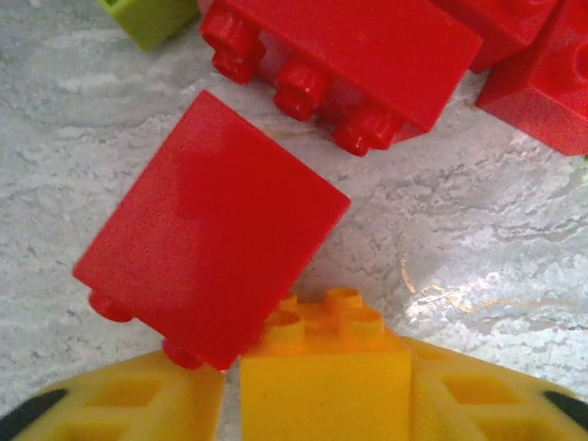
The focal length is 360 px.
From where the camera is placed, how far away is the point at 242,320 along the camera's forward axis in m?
0.06

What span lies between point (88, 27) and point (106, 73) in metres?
0.01

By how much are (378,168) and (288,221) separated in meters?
0.04

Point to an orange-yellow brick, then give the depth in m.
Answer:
(322, 377), 0.065 m

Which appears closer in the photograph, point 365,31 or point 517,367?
point 365,31

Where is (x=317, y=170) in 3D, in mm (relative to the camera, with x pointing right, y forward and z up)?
(5, 93, 13)

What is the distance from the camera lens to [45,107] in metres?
0.09

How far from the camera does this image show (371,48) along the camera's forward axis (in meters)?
0.06

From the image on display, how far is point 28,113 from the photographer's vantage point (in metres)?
0.09

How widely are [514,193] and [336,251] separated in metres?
0.05

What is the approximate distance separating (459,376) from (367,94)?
56mm

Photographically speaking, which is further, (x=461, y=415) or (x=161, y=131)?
(x=161, y=131)

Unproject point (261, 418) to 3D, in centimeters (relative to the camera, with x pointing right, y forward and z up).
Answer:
(-0.7, 6.4, -3.6)

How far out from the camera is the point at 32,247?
0.09 meters

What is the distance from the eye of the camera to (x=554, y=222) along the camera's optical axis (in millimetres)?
101

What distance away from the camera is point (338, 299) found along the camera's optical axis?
82 millimetres

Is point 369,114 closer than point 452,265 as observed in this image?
Yes

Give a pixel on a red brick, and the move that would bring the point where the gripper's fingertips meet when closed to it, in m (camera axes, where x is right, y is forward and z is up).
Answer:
[211, 239], offset (-0.016, -0.032, 0.032)

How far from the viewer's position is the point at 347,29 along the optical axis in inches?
2.37
